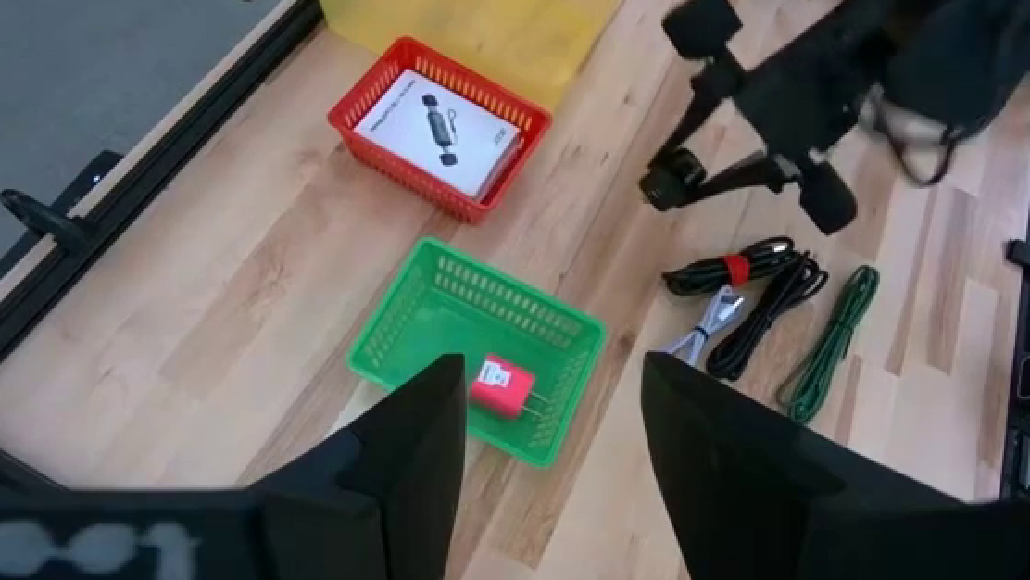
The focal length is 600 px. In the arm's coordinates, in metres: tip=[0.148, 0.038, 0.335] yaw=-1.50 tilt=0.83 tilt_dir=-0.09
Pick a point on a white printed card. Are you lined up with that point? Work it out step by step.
White printed card: pixel (441, 125)
Spot straight below the gripper: (438, 525)
Offset right in the picture: about -0.017 m
Offset up in the picture: about 0.311 m
Picture right, in the arm's axes = (cos(yaw), sin(yaw)) = (cos(-1.50), sin(-1.50)) = (0.071, -0.997)
Picture up, in the arm's axes = (-sin(yaw), cos(yaw)) = (0.997, 0.071)
Move = offset right * picture right + offset up * picture up = -0.017 * (0.071, -0.997) + 0.311 * (0.997, 0.071) = (0.309, 0.039) m
New position = tip + move = (0.148, 0.038) + (0.309, 0.039) = (0.457, 0.077) m
Distance to move = sqrt(0.309^2 + 0.039^2) = 0.311 m
Lined up (within 0.02 m)? 0.311 >= 0.02, so no
